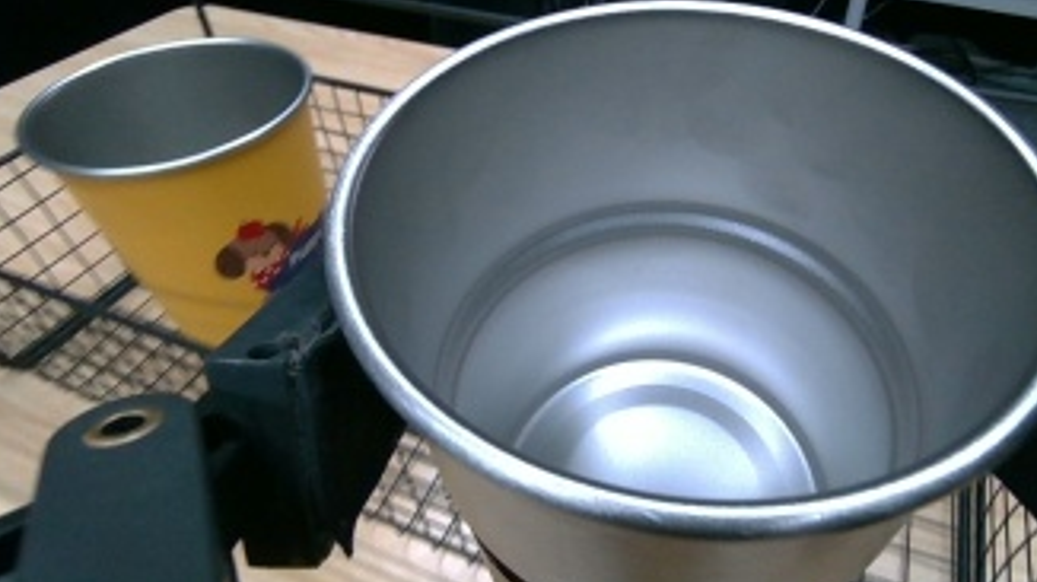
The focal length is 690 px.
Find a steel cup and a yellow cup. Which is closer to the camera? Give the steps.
Steel cup: at (707, 310), depth ≈ 12.5 cm
Yellow cup: at (182, 182), depth ≈ 19.8 cm
Depths: 12.5 < 19.8
Closer: steel cup
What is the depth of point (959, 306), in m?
0.087
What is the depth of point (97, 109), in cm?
23.5
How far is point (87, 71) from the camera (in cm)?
23.2
